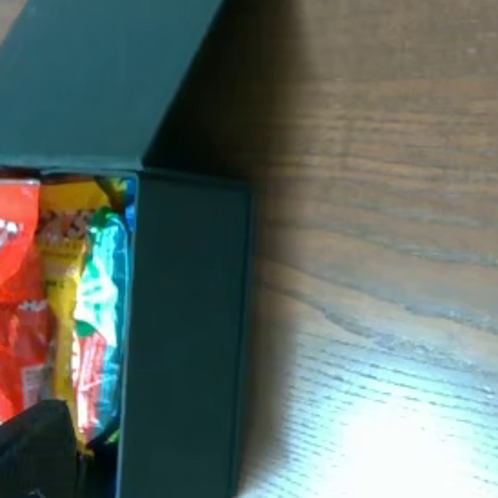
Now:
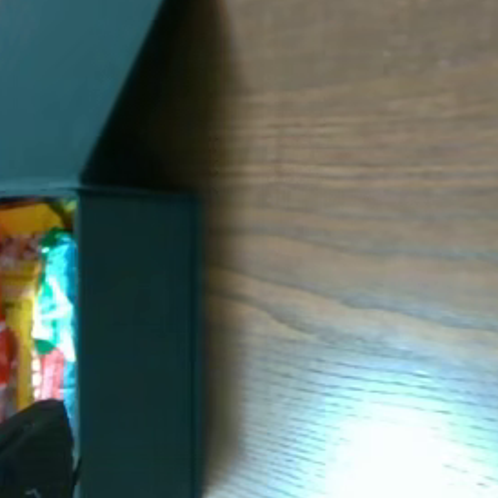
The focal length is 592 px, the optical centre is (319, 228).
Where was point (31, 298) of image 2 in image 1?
[75, 278]
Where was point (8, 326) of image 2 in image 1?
[48, 304]
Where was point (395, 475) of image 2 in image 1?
[449, 492]
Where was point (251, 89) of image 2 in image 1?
[320, 77]
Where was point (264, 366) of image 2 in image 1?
[314, 366]
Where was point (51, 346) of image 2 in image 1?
[93, 329]
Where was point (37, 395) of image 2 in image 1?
[74, 378]
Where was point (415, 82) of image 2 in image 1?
out of view
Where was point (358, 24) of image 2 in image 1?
[444, 17]
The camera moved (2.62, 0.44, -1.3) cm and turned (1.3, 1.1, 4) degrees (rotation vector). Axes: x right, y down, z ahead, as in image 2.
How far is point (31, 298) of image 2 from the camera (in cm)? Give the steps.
Match in image 1: (75, 278)
Lens distortion: small
Corrected for the turn = (75, 278) rotated by (-1.3, -1.1, -4) degrees = (66, 310)
Parallax in x = 66 − 31 = 35 px
Pixels from centre = 66 − 319 = -253 px
Depth = (focal length × move right − pixels from centre × move ahead) / parallax = (592 × 2.62 − (-253) × (-1.3)) / 35 = (1551.04 − 328.9) / 35 = 1222.14 / 35 = 34.9 cm
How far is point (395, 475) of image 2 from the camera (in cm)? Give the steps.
Match in image 1: (449, 492)
Lens distortion: small
Corrected for the turn = (449, 492) rotated by (-1.3, -1.1, -4) degrees = (457, 498)
Parallax in x = 457 − 395 = 62 px
Pixels from centre = 457 − 319 = 138 px
Depth = (focal length × move right − pixels from centre × move ahead) / parallax = (592 × 2.62 − 138 × (-1.3)) / 62 = (1551.04 − (-179.4)) / 62 = 1730.44 / 62 = 27.9 cm
